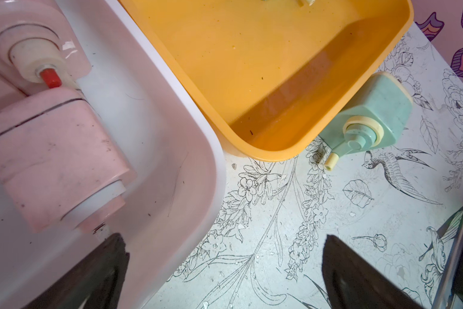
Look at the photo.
For a straight-on approach to the white tray at (4, 263), shift the end effector 6.4 in left and 2.4 in down.
The side offset from the fingertips to the yellow bin at (271, 62) works out to 2.4 in right.
Measured along the approach axis, the fingertips are short of the yellow bin at (271, 62) by 8.4 in.
Along the gripper's pointing direction, the white tray at (4, 263) lies ahead of the fingertips by 1.1 in.
To bring the jaws onto the yellow bin at (271, 62) vertically in the wrist view, the gripper should travel 1.7 in up.
